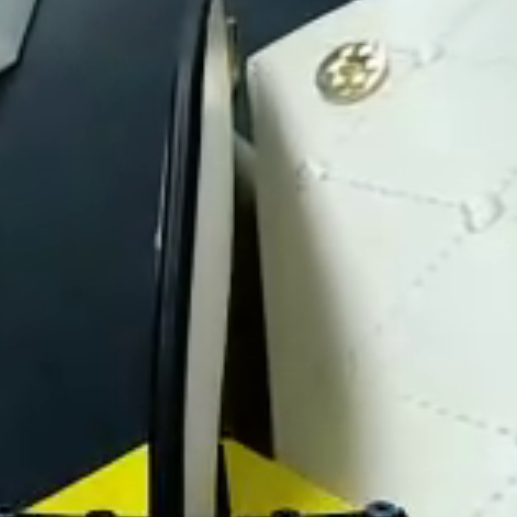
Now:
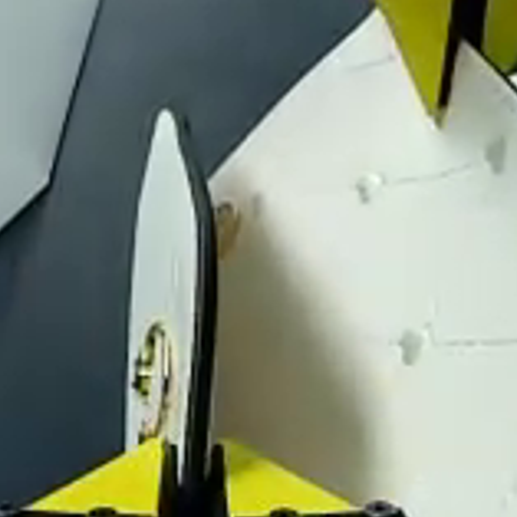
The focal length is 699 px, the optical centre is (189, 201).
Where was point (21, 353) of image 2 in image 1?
out of view
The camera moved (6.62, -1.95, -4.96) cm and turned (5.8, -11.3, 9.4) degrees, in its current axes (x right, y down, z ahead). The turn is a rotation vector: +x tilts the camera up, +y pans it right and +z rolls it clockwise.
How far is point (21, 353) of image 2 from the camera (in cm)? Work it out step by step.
In image 1: out of view, so can't triangulate
Estimated depth ~ 39.6 cm
